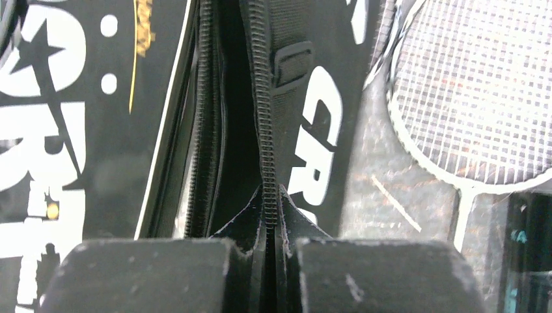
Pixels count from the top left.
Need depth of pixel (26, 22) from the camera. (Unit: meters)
Around 0.296 m

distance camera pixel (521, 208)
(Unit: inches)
Around 10.0 in

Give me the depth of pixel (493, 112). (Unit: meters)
Around 0.282 m

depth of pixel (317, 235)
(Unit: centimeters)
Around 8.2 cm

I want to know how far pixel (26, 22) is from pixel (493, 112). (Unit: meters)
Around 0.493 m

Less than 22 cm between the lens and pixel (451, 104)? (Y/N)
N

